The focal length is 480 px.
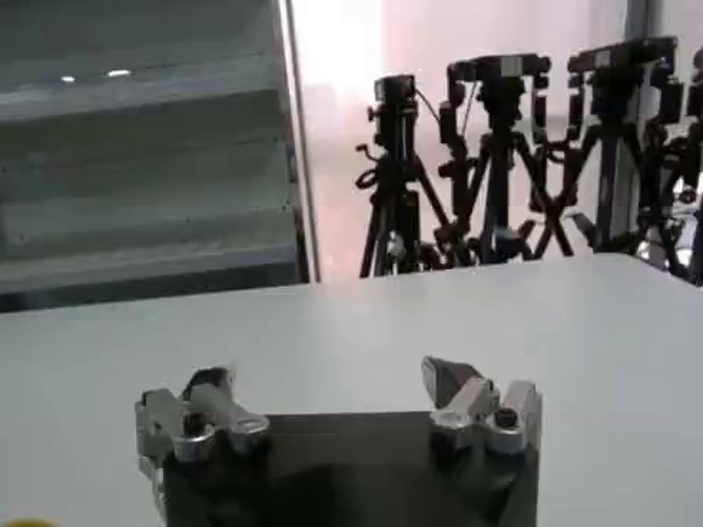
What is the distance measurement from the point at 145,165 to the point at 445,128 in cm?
82.6

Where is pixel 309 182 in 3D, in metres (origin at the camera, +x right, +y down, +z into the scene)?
(-0.121, -0.231, 1.361)

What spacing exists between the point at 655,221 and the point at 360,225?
2.423ft

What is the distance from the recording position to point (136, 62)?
127.6cm

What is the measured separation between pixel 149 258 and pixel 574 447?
971mm

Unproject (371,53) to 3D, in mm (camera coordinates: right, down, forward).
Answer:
(55, -598, 1369)

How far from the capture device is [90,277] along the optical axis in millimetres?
1022

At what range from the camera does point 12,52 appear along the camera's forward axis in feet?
4.08

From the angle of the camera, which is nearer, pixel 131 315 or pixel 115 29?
pixel 131 315

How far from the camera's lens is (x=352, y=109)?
137.1 centimetres

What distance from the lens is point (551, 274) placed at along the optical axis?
1.868ft

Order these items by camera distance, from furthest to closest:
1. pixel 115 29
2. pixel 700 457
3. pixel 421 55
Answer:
pixel 421 55 → pixel 115 29 → pixel 700 457

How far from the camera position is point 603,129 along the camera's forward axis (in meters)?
1.19

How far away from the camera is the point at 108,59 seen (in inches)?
49.89

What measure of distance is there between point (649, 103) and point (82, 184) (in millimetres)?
1498

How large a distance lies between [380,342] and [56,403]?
28.4 cm

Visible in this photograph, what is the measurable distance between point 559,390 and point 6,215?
5.025 ft

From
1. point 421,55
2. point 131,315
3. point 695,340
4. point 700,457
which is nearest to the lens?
point 700,457

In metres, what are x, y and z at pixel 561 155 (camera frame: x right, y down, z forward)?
(0.574, -0.295, 1.336)

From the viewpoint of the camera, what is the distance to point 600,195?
48.05 inches

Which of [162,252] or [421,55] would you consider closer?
[162,252]

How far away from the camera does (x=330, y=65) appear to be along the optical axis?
1340 mm
